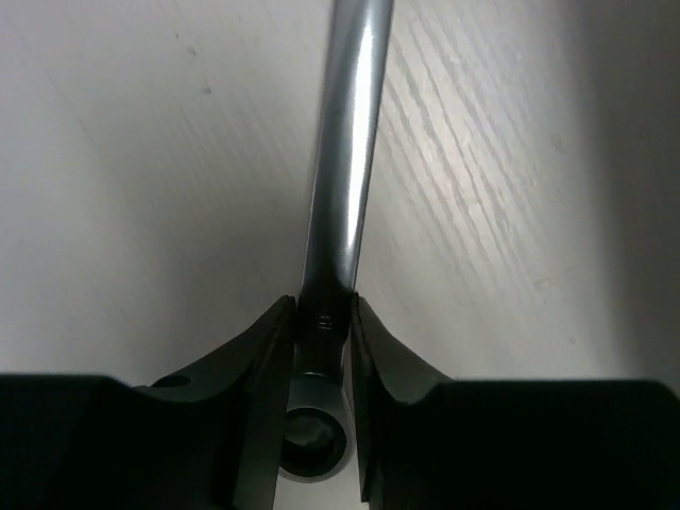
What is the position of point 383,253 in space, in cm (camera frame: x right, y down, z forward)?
(1.5, -0.3, 14.6)

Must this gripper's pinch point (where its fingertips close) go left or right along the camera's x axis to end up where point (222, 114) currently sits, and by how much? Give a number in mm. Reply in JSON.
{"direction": "left", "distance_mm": 32}

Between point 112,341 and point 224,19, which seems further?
point 112,341

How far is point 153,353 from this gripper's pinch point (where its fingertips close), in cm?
6.6

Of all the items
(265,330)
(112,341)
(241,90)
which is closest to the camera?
(265,330)

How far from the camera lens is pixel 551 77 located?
5.21 inches

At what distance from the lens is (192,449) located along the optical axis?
5.4cm

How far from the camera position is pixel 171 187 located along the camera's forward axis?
141 millimetres

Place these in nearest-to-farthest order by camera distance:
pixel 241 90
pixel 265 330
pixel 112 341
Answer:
pixel 265 330, pixel 241 90, pixel 112 341

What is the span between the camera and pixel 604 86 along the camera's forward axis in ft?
0.44

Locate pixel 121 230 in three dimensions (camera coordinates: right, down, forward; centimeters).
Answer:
(-7.6, -1.1, 14.5)

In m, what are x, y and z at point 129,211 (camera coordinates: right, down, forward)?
(-0.073, -0.017, 0.143)

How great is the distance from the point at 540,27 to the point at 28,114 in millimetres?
168

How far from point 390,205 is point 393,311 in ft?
0.13

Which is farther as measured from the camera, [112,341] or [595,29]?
[112,341]

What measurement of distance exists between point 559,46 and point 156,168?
0.14 meters

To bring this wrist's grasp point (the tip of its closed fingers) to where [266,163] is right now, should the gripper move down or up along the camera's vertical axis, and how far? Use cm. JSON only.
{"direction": "up", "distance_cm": 4.9}

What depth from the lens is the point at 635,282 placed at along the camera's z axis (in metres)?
0.15

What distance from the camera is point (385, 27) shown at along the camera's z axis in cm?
12.6

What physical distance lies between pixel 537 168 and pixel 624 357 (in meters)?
0.08

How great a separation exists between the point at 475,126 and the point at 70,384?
0.13 metres

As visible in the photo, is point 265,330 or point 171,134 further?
point 171,134

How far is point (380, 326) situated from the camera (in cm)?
11.3

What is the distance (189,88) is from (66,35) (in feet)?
0.14

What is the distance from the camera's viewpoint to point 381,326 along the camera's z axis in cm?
11.4

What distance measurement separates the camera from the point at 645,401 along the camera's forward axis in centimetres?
3.3

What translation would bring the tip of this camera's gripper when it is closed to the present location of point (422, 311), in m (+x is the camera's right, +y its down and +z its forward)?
(0.036, 0.002, 0.002)
